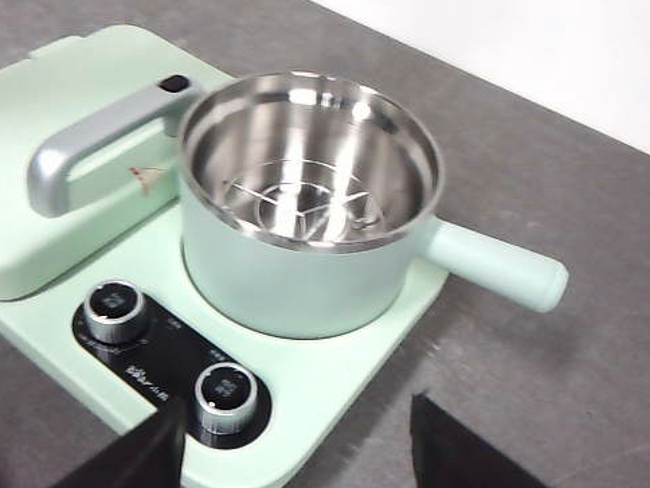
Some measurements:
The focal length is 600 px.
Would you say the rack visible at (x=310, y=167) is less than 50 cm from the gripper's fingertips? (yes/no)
yes
